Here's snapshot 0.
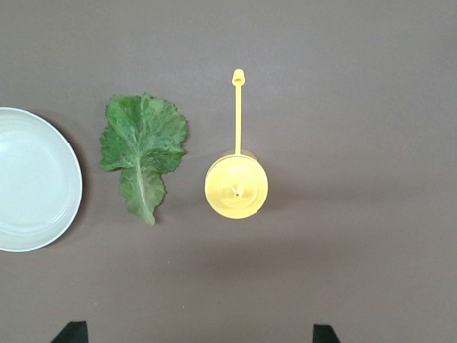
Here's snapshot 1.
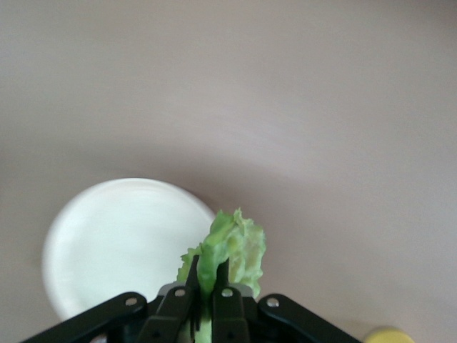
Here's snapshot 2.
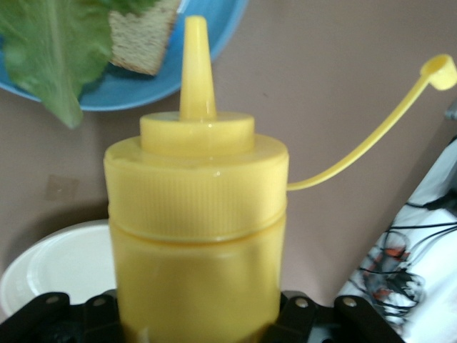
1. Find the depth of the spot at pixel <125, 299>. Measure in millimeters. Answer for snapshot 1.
Depth: 110 mm.
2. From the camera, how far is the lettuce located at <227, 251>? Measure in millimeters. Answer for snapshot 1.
Maybe 150 mm.
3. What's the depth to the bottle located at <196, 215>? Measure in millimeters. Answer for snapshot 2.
Approximately 64 mm.
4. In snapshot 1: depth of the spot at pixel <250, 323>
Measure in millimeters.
The spot at pixel <250, 323> sits about 107 mm away.
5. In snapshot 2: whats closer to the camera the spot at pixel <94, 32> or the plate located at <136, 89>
I'd say the spot at pixel <94, 32>.
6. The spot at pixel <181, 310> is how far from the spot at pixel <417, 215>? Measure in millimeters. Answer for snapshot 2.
My estimate is 512 mm.
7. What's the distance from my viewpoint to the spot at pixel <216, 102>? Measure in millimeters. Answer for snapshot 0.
That's 524 mm.
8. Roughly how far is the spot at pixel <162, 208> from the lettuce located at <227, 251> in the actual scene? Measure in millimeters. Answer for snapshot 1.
Approximately 173 mm.
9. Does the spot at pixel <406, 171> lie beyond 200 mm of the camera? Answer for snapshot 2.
Yep
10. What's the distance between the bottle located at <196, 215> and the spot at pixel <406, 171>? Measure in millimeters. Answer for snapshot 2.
416 mm
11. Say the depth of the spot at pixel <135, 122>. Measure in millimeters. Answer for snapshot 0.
Maybe 518 mm.
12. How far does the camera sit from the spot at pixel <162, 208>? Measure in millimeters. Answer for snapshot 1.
307 mm or so.
